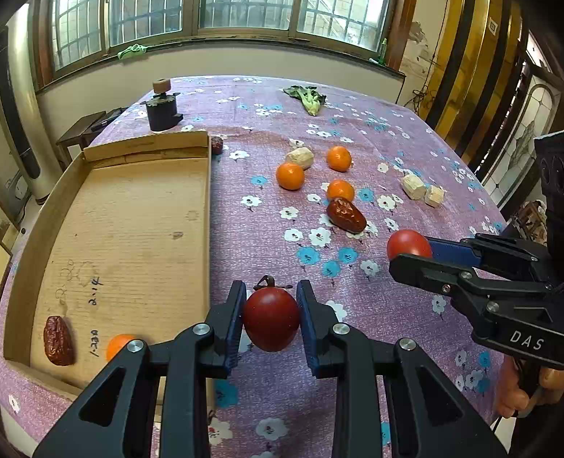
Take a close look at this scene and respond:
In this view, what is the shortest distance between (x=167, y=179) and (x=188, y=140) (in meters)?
0.061

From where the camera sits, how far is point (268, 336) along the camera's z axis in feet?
0.316

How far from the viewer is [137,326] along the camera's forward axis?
0.136 m

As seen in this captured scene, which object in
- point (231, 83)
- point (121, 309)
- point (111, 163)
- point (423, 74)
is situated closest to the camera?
point (121, 309)

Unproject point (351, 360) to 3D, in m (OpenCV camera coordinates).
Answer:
(0.024, 0.043, 0.062)

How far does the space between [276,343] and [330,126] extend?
0.417 meters

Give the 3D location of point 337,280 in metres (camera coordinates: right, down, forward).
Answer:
(0.051, 0.047, 0.197)

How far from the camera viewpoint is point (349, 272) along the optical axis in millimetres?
204

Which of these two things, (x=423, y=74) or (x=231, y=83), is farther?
(x=423, y=74)

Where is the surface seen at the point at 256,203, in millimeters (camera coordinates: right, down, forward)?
(-28, -28, 244)

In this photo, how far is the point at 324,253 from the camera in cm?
21.5

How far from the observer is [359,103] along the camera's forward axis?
0.578m

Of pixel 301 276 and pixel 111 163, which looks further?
pixel 111 163

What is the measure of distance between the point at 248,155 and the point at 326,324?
26.8 centimetres

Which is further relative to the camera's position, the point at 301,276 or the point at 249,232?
the point at 249,232

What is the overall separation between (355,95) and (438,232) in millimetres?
590

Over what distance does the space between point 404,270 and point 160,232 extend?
0.209 metres

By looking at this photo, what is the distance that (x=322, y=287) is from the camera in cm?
19.0

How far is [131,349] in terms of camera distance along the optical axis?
0.058 m

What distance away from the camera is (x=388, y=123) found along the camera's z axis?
0.510 m

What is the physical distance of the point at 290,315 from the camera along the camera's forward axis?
9.9 centimetres

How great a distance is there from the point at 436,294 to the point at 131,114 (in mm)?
615

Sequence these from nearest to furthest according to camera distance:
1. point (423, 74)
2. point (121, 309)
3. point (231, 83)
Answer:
point (121, 309) < point (231, 83) < point (423, 74)
